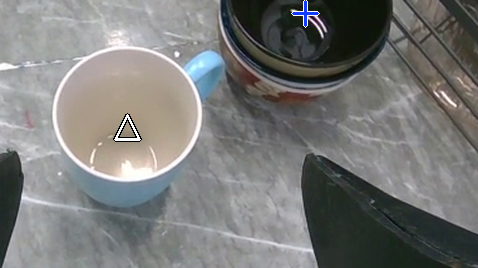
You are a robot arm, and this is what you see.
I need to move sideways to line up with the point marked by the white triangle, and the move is 3 centimeters to the left.
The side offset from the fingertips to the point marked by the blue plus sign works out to 10 centimeters to the right.
